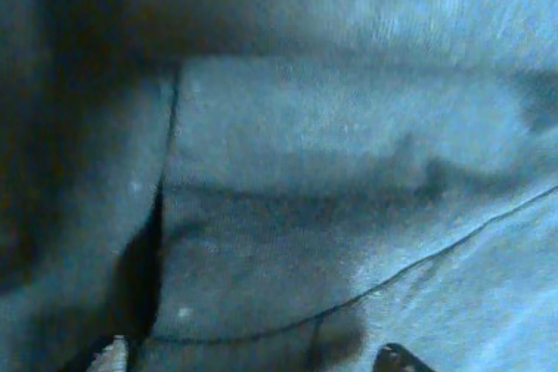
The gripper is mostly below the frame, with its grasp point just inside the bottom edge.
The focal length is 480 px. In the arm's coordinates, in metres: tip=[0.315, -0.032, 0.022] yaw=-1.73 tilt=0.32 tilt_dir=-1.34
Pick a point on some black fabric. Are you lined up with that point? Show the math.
Black fabric: at (394, 109)
Spot straight below the gripper: (212, 277)
Gap right in the picture ≈ 0.050 m
Gap up in the picture ≈ 0.041 m
Picture right, in the arm's axes = (cos(yaw), sin(yaw)) = (cos(-1.73), sin(-1.73)) = (-0.159, -0.987)
Picture up, in the arm's axes = (-sin(yaw), cos(yaw)) = (0.987, -0.159)
Move = gap right * picture right + gap up * picture up = 0.050 * (-0.159, -0.987) + 0.041 * (0.987, -0.159) = (0.033, -0.056) m
Target = tip + move = (0.315, -0.032) + (0.033, -0.056) = (0.348, -0.088) m
Distance to move = sqrt(0.033^2 + (-0.056)^2) = 0.065 m
Lined up (within 0.02 m)? 0.065 >= 0.02, so no
